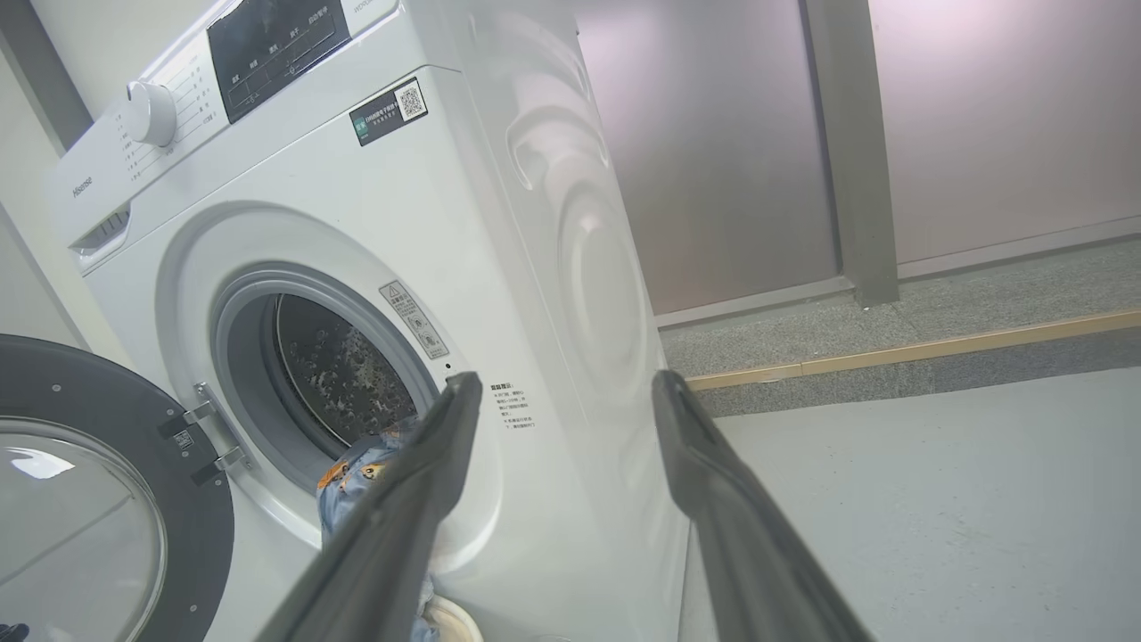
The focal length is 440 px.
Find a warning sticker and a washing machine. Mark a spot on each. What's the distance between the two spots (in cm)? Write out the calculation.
Warning sticker: at (394, 292), depth ~ 39.6 cm
Washing machine: at (342, 226), depth ~ 36.8 cm
Offset across the image ~ 6.4 cm
Depth offset = 39.6 - 36.8 = 2.8 cm
Distance = sqrt(offset across the image**2 + depth offset**2) = sqrt(6.4**2 + 2.8**2) = 7.0 cm
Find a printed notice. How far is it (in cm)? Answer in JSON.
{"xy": [513, 404], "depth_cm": 38.0}
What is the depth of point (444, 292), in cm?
36.0
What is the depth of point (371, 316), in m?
0.413
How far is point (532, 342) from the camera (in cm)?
36.4
